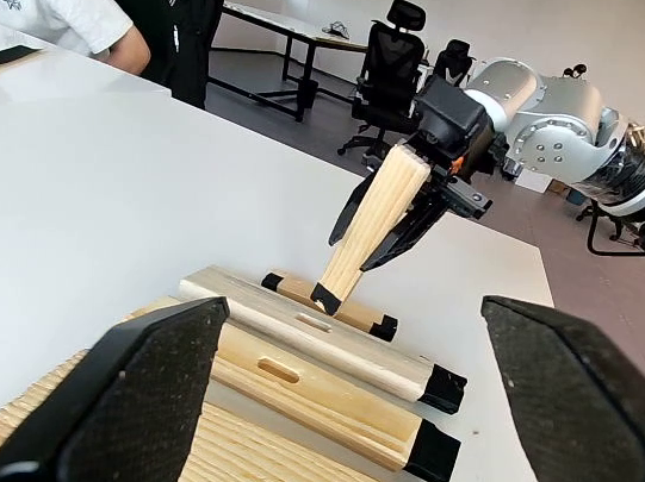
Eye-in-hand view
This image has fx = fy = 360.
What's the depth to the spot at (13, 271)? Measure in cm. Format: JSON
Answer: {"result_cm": 28.3}
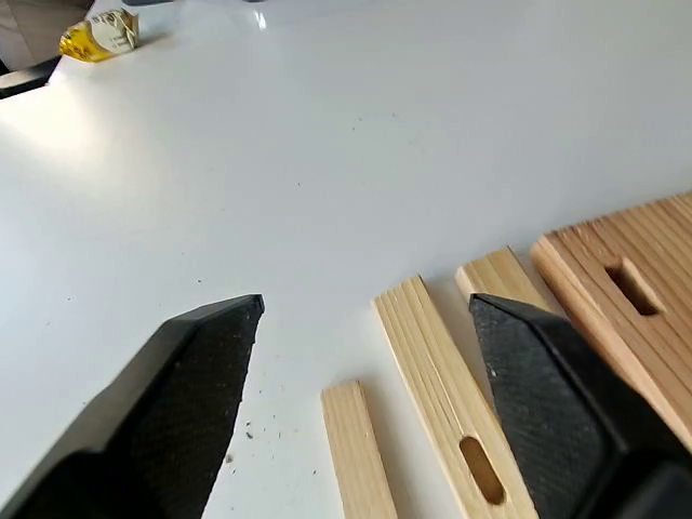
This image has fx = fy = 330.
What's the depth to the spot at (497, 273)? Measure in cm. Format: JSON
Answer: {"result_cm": 19.6}
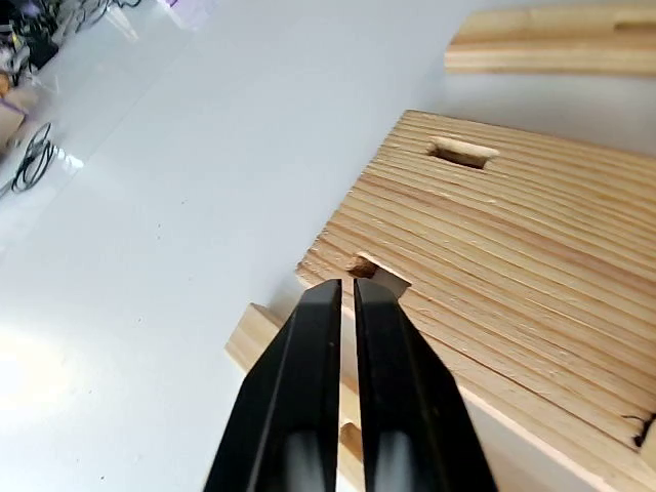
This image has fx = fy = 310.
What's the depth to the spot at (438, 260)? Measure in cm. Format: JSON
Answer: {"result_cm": 15.3}
